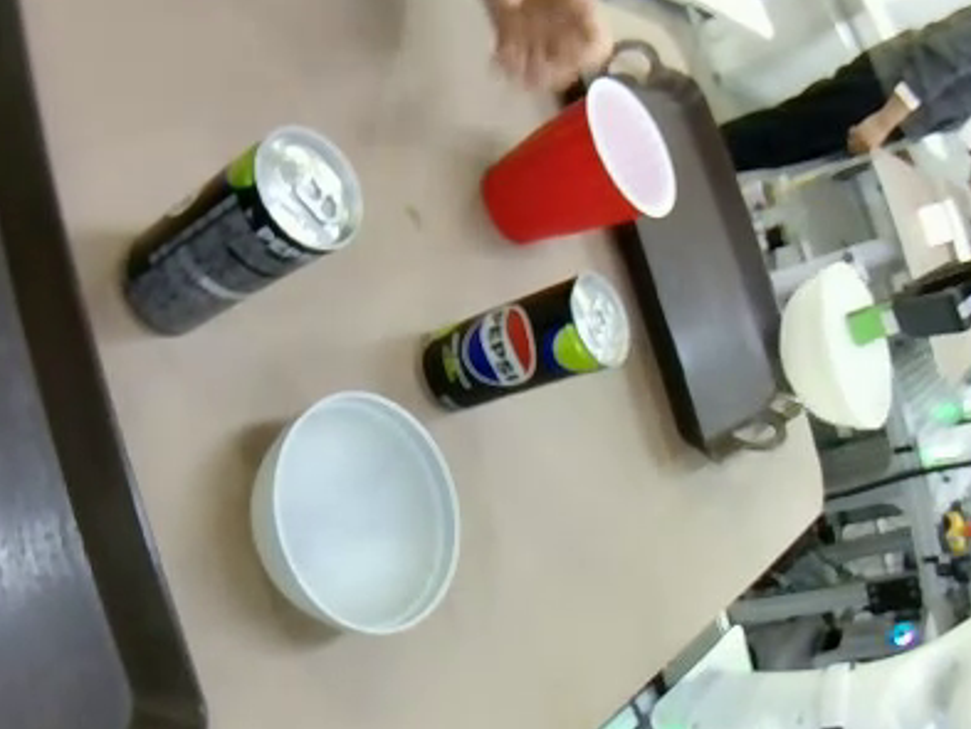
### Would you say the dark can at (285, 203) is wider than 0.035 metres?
yes

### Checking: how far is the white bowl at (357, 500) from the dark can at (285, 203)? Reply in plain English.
From the white bowl at (357, 500) to the dark can at (285, 203) it is 0.186 metres.

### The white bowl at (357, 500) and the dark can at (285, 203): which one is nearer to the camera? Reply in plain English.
Between the white bowl at (357, 500) and the dark can at (285, 203), the one closer to the camera is the dark can.

